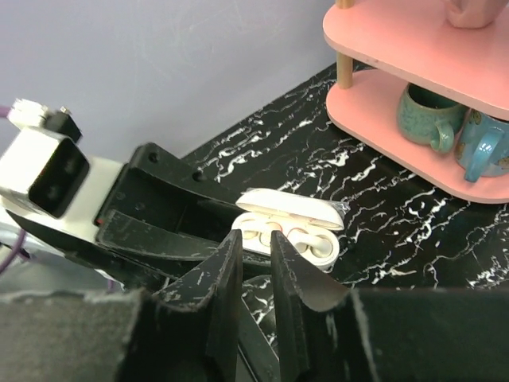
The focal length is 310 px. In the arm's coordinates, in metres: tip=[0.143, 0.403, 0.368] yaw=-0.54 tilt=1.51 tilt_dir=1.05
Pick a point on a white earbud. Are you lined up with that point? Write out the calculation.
White earbud: pixel (320, 246)
Spot straight below the gripper: (323, 356)
Gap right in the picture ≈ 0.029 m
Gap up in the picture ≈ 0.010 m
Picture right, in the arm's axes = (cos(yaw), sin(yaw)) = (cos(-0.54), sin(-0.54)) = (0.858, -0.514)
Picture up, in the arm's axes = (-sin(yaw), cos(yaw)) = (0.514, 0.858)
Move = gap right × picture right + gap up × picture up = 0.029 × (0.858, -0.514) + 0.010 × (0.514, 0.858) = (0.030, -0.006) m
Goal = tip + move = (0.143, 0.403) + (0.030, -0.006) = (0.173, 0.397) m
Length of the move = √(0.030² + (-0.006)²) = 0.031 m
Lined up (within 0.02 m)? 0.031 ≥ 0.02, so no
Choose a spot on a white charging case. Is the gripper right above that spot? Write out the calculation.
White charging case: pixel (281, 210)
Spot straight below the gripper: (323, 356)
Gap right in the picture ≈ 0.010 m (measured parallel to the ground, though from here the point appears left of the landing spot)
Gap up in the picture ≈ 0.027 m
Picture right, in the arm's axes = (cos(yaw), sin(yaw)) = (cos(-0.54), sin(-0.54)) = (0.858, -0.514)
Picture up, in the arm's axes = (-sin(yaw), cos(yaw)) = (0.514, 0.858)
Move = gap right × picture right + gap up × picture up = 0.010 × (0.858, -0.514) + 0.027 × (0.514, 0.858) = (0.022, 0.018) m
Goal = tip + move = (0.143, 0.403) + (0.022, 0.018) = (0.165, 0.421) m
Length of the move = √(0.022² + 0.018²) = 0.028 m
Lined up (within 0.02 m)? 0.028 ≥ 0.02, so no
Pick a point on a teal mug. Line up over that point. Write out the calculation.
Teal mug: pixel (430, 118)
Spot straight below the gripper: (323, 356)
Gap right in the picture ≈ 0.210 m
Gap up in the picture ≈ 0.296 m
Picture right, in the arm's axes = (cos(yaw), sin(yaw)) = (cos(-0.54), sin(-0.54)) = (0.858, -0.514)
Picture up, in the arm's axes = (-sin(yaw), cos(yaw)) = (0.514, 0.858)
Move = gap right × picture right + gap up × picture up = 0.210 × (0.858, -0.514) + 0.296 × (0.514, 0.858) = (0.332, 0.146) m
Goal = tip + move = (0.143, 0.403) + (0.332, 0.146) = (0.475, 0.549) m
Length of the move = √(0.332² + 0.146²) = 0.363 m
Lined up before the move (within 0.02 m)? 0.363 ≥ 0.02, so no
